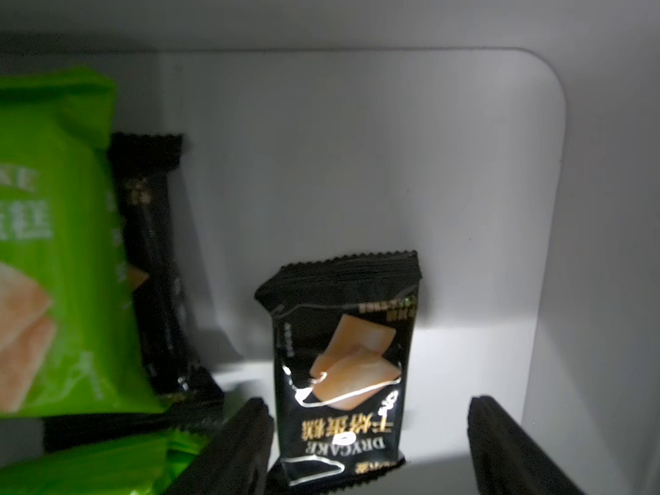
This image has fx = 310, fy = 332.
Query: For alignment with the green cookie packet at 92,485, is a rightward move of the end effector required?
A) Yes
B) No
Result: B
Query: Please give the three-axis offset from the jaws to the black packet at 339,304.
A) 0.6cm left, 3.0cm up, 1.4cm forward
B) 0.6cm left, 3.0cm down, 1.4cm forward
Result: A
Query: in gripper frame, up/down to the green cookie packet at 92,485 in cm?
Result: 0.2cm down
